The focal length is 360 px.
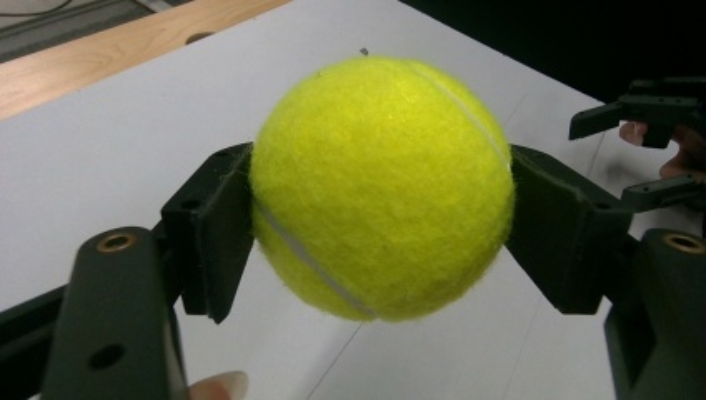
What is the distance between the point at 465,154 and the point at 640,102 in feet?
0.982

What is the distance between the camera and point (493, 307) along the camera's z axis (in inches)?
9.68

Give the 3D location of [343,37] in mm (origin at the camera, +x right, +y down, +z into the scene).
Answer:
(-9, -192, 427)

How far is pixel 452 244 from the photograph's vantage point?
82mm

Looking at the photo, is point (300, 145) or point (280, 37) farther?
point (280, 37)

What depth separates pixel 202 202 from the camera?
78 mm

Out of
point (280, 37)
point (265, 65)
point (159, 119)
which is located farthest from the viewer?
point (280, 37)

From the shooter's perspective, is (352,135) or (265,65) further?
(265,65)

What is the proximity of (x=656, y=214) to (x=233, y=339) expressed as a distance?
0.382 meters

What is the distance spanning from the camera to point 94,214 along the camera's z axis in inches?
9.28

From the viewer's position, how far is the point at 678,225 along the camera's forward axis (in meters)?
0.331

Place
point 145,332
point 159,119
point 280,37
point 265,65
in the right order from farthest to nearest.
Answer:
point 280,37, point 265,65, point 159,119, point 145,332

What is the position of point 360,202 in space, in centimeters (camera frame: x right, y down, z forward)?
(0.2, 0.1, 7.9)

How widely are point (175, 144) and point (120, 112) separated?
59 mm

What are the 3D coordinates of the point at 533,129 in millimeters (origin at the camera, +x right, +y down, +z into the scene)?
(194, -75, 382)

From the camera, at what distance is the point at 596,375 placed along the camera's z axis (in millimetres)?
229

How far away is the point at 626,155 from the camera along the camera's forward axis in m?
0.382

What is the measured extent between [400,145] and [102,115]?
305mm

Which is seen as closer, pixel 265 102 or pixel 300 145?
pixel 300 145

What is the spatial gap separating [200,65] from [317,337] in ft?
0.926

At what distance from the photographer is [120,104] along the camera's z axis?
0.987ft

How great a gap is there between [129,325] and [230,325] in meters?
0.166

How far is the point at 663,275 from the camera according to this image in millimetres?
62
